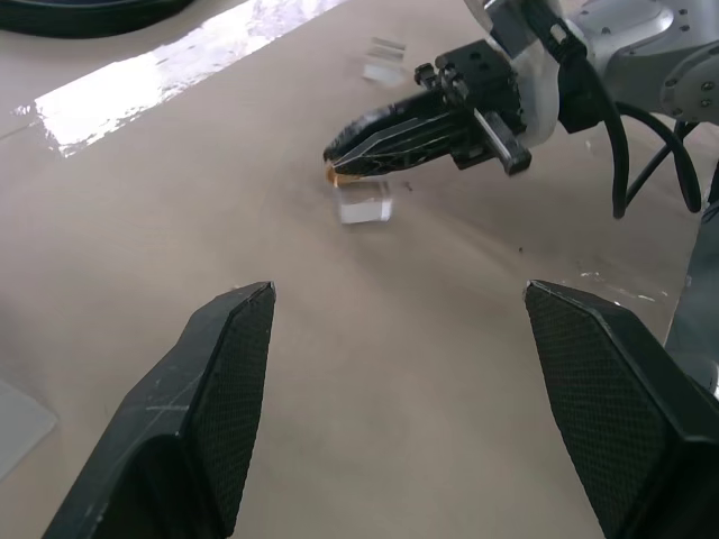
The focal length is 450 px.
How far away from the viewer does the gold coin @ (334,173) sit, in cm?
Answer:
It's roughly 25.1 cm from the lens.
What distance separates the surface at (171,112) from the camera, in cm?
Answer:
Its depth is about 28.3 cm.
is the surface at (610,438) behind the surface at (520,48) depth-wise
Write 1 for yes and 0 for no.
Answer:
0
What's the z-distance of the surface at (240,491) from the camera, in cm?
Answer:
Depth: 7.5 cm.
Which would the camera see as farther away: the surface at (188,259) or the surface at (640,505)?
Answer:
Farther: the surface at (188,259)
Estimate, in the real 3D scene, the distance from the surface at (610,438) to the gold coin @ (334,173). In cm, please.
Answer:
I get 20.7 cm.
